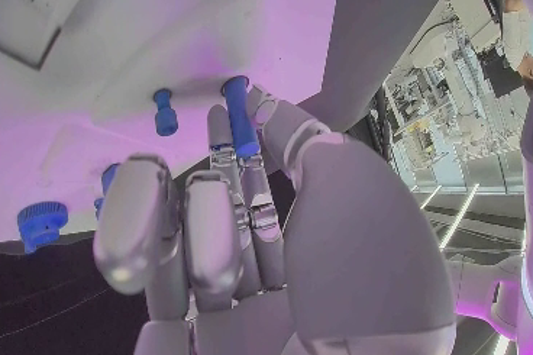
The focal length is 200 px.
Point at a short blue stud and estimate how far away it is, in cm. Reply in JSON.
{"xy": [164, 110], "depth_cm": 9.4}
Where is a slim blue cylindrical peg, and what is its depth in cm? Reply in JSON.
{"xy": [238, 116], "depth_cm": 12.6}
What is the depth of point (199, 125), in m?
0.160
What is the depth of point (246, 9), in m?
0.088
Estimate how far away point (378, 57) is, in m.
0.229
